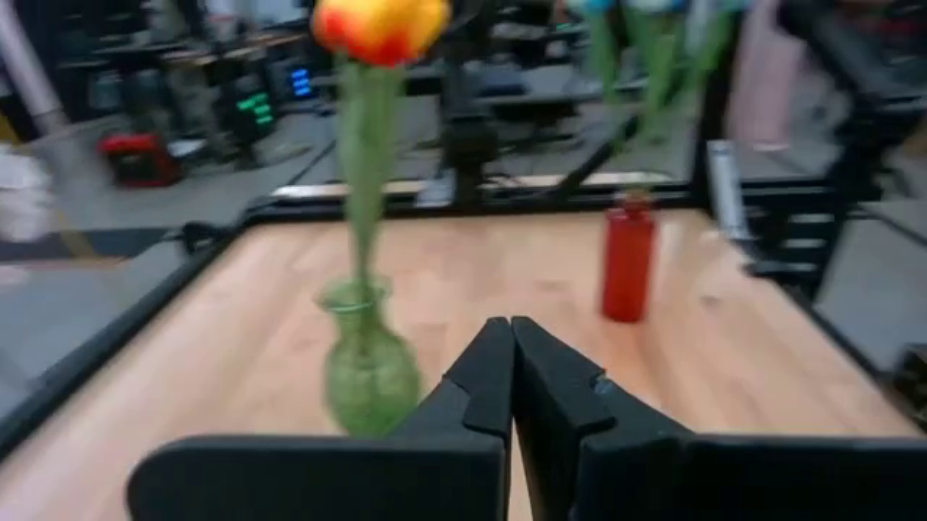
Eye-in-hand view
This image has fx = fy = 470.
> Which sits closer to the frame's left border: the red vase near (629, 226) or the green vase near (371, 371)?
the green vase
> To crop this photo so the green vase near (371, 371) stays in but the red vase near (629, 226) is cut off, which side should I trim from, left or right?
right
